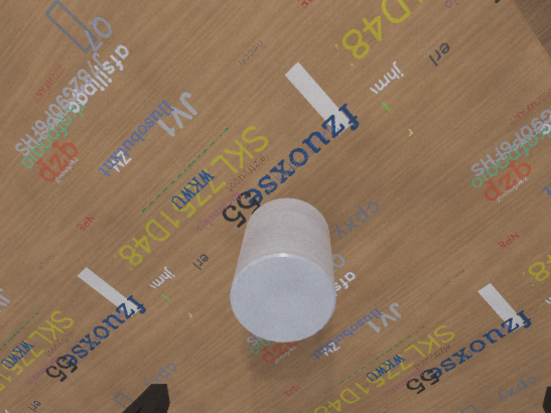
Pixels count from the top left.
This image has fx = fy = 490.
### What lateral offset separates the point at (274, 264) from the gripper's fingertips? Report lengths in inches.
1.1in left or so.

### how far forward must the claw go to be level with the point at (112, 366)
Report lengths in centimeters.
Around 15.3cm forward.

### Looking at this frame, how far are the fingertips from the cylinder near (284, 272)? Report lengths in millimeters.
89mm from the fingertips.

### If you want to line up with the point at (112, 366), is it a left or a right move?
Left!

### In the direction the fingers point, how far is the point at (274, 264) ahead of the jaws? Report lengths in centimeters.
8.5cm from the fingertips.

